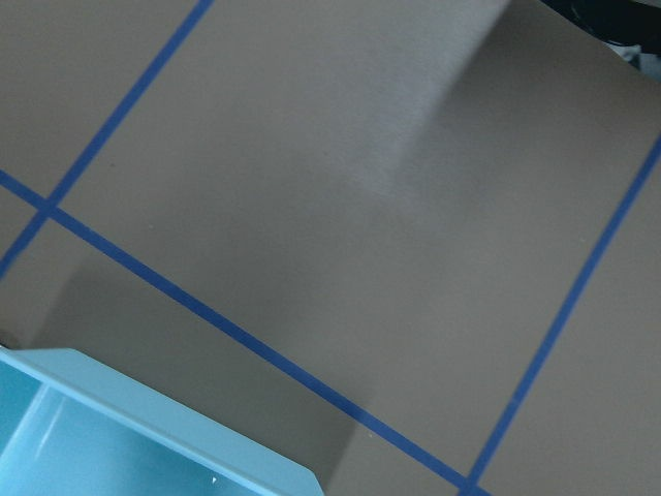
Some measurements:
I'm checking: the spot at pixel (x=552, y=204) further than 600 mm from the camera? True or false?
Answer:
False
Let me know the depth of the spot at pixel (x=23, y=19). Answer in mm.
Answer:
The depth is 391 mm.
distance from camera to the spot at pixel (x=566, y=444)? Answer in mm.
Answer:
The depth is 404 mm.
From the spot at pixel (x=364, y=184), how far is the spot at pixel (x=566, y=444)? Answer in mm.
Answer:
Estimated: 281 mm.
What distance separates the spot at pixel (x=364, y=184) from the camera? Answer in mm.
Answer:
I'd say 407 mm.
